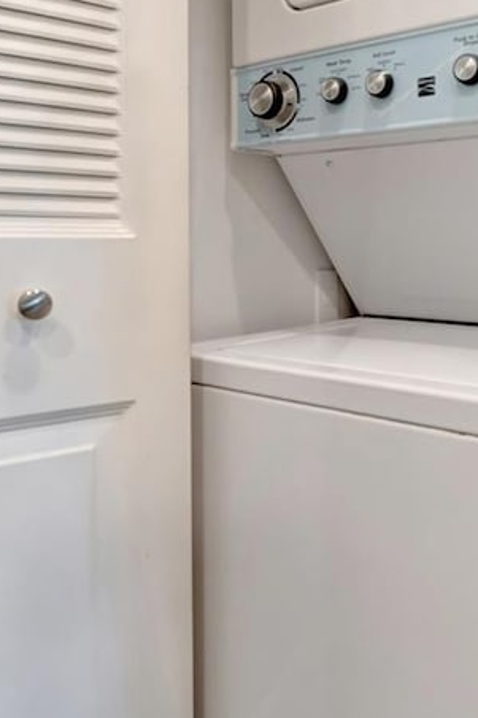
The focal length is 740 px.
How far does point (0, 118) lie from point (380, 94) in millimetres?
648

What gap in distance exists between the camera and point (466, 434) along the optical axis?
1.00 m

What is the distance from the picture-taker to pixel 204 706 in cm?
154

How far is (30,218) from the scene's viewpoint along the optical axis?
1.16 m

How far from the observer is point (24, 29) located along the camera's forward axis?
43.2 inches

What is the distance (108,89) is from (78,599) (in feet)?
2.71

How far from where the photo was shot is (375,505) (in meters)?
1.13

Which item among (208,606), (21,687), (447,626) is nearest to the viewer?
(447,626)

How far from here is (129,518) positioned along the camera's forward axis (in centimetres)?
134

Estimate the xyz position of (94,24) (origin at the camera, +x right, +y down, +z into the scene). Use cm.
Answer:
(-24, -55, 116)

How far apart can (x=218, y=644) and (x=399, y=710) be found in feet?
1.39

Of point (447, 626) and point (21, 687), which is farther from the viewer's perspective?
point (21, 687)

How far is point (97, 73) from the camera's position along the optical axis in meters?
1.18

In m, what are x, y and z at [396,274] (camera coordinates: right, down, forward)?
(0.37, -0.20, 1.70)

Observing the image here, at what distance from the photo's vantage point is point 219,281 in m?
1.65

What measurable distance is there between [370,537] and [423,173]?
714 millimetres

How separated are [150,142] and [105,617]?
79cm

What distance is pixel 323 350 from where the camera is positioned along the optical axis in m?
1.42

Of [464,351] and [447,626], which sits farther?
[464,351]

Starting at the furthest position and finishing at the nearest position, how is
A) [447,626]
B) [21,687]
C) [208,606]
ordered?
[208,606], [21,687], [447,626]

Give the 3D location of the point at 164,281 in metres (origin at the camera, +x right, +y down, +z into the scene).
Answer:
(-0.13, -0.14, 1.31)

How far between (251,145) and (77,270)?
1.83 ft
